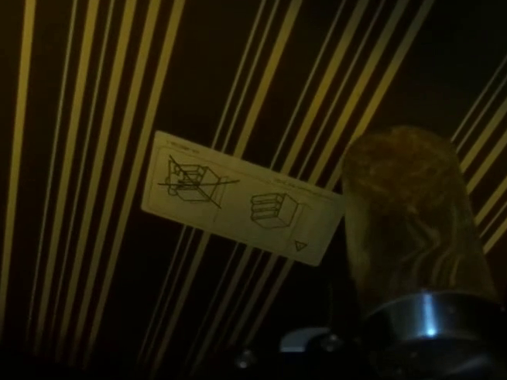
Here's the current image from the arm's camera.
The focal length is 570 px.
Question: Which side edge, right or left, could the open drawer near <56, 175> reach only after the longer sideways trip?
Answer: Right

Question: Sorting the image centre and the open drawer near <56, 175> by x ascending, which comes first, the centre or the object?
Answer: The object

